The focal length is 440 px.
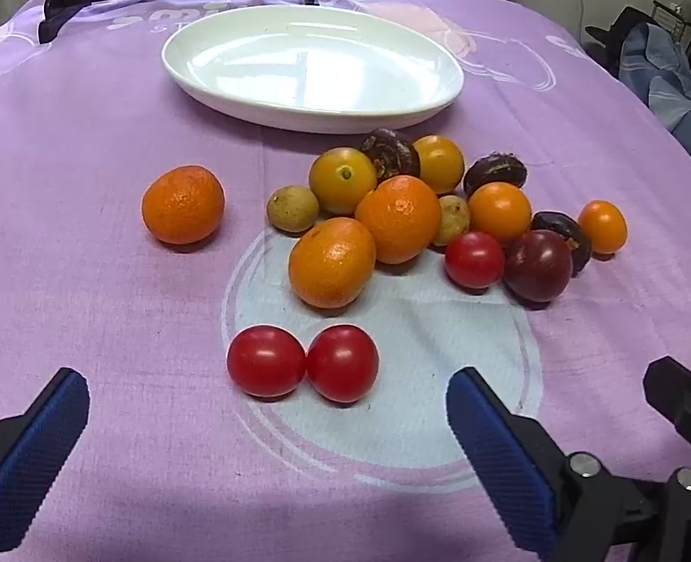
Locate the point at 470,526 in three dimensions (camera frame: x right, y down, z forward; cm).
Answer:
(5.4, 9.8, 15.0)

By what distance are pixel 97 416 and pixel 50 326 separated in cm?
5.6

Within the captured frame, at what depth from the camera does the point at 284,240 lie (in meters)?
0.231

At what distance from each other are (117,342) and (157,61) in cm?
30.0

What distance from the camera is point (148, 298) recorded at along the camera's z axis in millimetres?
195

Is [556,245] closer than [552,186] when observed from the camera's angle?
Yes

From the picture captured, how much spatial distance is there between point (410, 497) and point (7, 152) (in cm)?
34.0

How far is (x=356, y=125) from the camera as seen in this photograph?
0.868 feet

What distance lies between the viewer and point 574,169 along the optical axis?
0.325 meters

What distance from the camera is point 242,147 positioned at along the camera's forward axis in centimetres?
27.7

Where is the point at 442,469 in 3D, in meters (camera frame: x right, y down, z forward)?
(0.042, 0.077, 0.165)

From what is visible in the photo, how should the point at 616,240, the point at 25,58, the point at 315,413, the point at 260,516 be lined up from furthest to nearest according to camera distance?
the point at 25,58 → the point at 616,240 → the point at 315,413 → the point at 260,516

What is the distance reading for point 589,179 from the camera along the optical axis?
0.321m

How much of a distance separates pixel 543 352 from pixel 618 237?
10.9 centimetres

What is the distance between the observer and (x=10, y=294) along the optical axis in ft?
0.582

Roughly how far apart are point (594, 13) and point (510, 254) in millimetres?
1415

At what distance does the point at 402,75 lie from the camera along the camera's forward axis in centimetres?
37.3

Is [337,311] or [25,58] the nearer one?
[337,311]

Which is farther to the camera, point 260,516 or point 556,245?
point 556,245

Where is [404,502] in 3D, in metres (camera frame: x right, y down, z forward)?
(0.026, 0.086, 0.155)

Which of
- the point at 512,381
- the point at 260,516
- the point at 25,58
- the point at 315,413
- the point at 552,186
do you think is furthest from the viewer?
the point at 25,58

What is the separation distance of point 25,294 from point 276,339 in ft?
0.453

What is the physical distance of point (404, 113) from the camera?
0.875ft
